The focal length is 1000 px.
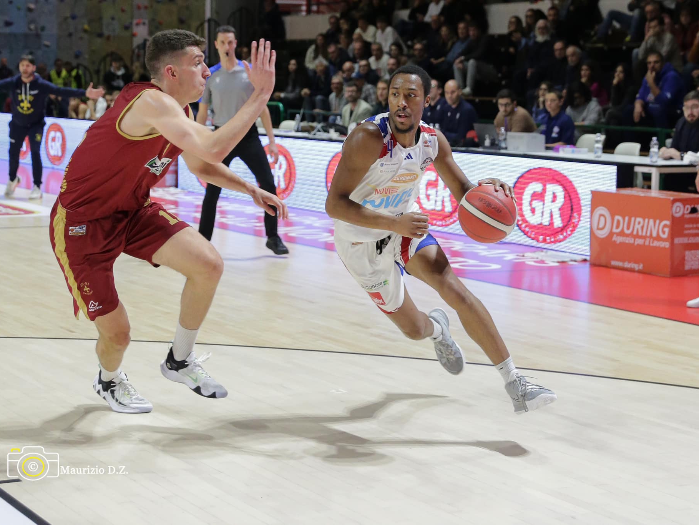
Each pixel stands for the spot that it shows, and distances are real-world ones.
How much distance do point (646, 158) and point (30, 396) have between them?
20.9ft

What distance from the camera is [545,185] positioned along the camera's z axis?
9.32 metres

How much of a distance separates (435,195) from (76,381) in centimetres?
595

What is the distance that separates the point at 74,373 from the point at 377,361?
1.61 metres

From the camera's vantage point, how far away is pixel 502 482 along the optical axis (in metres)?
3.63

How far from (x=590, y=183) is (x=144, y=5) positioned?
17.4 metres

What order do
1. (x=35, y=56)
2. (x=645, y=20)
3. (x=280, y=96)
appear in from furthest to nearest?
(x=35, y=56), (x=280, y=96), (x=645, y=20)

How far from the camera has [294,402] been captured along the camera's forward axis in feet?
15.4

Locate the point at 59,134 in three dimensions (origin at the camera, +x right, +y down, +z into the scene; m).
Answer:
(-4.60, -2.02, 15.84)

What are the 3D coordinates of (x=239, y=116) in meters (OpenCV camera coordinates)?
(-0.41, -0.54, 3.69)

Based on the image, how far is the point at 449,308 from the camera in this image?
23.0 feet

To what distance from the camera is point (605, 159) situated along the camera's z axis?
9.08 m

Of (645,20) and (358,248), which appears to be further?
(645,20)

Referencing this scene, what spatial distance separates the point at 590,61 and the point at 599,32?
1.44 metres

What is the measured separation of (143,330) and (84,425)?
74.5 inches

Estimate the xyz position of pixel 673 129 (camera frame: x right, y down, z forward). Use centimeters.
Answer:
(384, -158, 1190)

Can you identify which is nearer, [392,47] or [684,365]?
[684,365]

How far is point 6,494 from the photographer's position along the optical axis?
3.38m

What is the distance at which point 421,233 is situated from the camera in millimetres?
4034

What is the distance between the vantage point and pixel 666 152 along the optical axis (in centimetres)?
931

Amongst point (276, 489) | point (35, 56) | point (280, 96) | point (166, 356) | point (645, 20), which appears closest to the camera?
point (276, 489)

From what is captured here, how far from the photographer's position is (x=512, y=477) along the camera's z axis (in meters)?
3.68

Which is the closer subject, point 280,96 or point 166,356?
point 166,356
